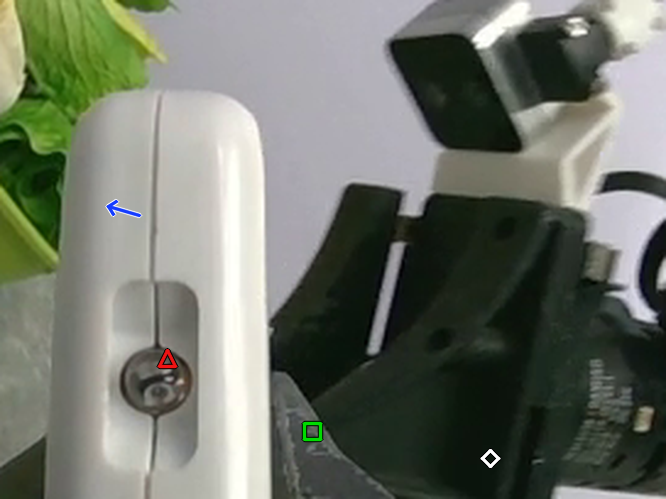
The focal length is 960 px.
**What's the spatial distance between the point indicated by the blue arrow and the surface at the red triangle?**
13 millimeters

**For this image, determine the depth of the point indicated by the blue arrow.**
76 millimeters

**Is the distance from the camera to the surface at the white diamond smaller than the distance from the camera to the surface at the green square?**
no

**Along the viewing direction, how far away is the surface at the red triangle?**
72 millimeters

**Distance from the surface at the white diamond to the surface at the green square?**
138 millimeters

